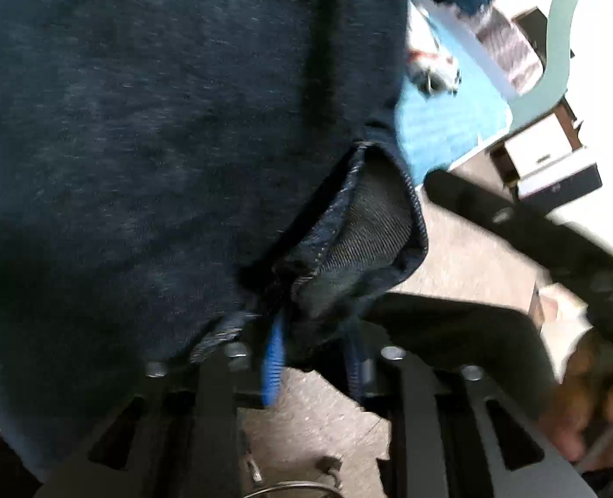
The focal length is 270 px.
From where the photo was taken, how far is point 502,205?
0.313ft

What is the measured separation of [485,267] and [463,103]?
105.1 centimetres

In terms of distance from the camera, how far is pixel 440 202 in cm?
10.6

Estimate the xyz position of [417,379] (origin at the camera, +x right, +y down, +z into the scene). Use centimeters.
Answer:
(2.9, 3.5, 6.0)

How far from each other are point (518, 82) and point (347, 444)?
1521mm

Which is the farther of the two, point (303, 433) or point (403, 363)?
point (303, 433)

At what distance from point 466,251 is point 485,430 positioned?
128.2 cm

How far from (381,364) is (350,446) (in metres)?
0.86

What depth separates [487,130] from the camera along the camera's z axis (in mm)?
446

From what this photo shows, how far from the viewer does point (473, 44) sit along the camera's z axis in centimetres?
62.5

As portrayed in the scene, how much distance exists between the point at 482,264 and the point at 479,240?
130 mm

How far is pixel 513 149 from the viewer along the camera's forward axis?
4.418 feet

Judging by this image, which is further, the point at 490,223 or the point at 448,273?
the point at 448,273

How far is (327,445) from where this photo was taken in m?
0.65

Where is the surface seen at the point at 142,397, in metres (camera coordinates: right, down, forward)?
(-0.043, 0.039, 0.051)

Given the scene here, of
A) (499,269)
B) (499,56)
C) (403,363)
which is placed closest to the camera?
(403,363)

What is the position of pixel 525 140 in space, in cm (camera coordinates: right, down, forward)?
(147.8, -70.7, 122.9)

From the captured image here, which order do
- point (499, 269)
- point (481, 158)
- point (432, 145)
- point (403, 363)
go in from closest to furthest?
1. point (403, 363)
2. point (432, 145)
3. point (499, 269)
4. point (481, 158)

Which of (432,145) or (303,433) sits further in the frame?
(303,433)

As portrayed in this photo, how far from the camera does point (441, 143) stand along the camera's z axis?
1.001ft

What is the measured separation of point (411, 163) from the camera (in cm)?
25.8

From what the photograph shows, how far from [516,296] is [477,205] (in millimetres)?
1746

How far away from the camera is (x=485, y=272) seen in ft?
3.76
